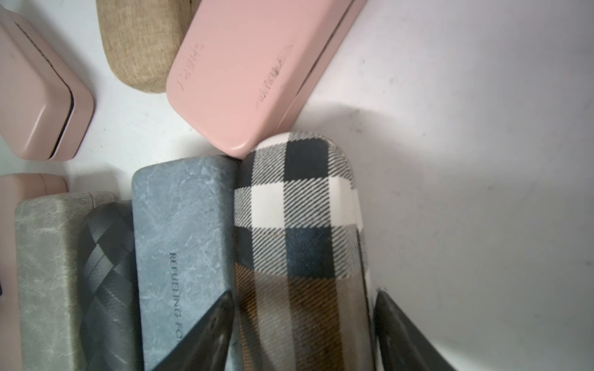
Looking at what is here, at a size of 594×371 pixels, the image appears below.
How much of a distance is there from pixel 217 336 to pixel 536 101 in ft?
0.531

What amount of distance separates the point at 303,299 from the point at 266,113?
0.078 meters

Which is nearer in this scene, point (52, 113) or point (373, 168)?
point (373, 168)

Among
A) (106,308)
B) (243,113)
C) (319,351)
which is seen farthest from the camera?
(106,308)

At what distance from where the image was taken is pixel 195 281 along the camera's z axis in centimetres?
10.4

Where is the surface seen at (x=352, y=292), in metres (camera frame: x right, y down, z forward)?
(0.021, 0.039, 0.080)

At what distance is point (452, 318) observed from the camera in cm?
10.2

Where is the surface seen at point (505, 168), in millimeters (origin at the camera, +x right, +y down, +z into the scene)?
(95, -7, 94)

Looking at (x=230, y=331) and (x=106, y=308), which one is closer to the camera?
(x=230, y=331)

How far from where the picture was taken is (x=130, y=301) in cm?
12.2

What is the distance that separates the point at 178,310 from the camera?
0.108 metres

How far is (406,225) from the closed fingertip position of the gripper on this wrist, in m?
0.065

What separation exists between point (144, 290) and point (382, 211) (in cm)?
13.7

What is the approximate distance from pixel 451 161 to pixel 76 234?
242mm

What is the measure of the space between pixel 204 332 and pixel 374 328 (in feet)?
0.219

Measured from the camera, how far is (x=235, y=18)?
0.331ft

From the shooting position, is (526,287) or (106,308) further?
(106,308)

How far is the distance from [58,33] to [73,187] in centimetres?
13.2

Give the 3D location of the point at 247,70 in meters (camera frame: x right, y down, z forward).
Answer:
(-0.024, -0.051, 0.100)

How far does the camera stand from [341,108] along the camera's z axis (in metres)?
0.114

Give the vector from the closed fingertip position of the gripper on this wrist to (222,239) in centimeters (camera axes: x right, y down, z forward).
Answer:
(-3.7, -2.6, 0.6)

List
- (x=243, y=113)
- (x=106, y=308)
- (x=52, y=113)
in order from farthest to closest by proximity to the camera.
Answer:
1. (x=52, y=113)
2. (x=106, y=308)
3. (x=243, y=113)

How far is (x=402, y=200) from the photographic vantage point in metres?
0.107

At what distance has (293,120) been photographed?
11.9 cm

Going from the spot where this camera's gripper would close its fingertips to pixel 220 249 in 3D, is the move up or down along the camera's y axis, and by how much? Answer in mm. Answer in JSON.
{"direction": "up", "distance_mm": 22}

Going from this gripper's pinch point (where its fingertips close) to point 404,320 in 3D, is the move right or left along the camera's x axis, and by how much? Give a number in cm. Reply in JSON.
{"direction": "right", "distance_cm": 3.8}

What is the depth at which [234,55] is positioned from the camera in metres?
0.102
